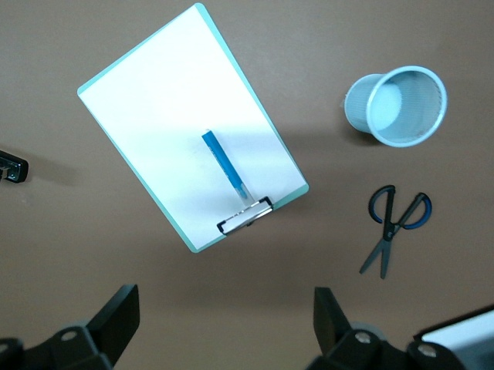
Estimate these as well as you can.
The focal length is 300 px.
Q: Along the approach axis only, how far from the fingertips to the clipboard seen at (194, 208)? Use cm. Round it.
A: That'd be 32 centimetres.
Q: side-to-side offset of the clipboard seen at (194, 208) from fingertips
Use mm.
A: Should be 74 millimetres left.
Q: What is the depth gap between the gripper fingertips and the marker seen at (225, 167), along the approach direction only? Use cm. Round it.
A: About 29 centimetres, forward only.
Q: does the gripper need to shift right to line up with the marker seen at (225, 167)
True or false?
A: False
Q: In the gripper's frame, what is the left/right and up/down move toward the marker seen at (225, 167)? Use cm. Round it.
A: Move the gripper 2 centimetres left and 5 centimetres up.
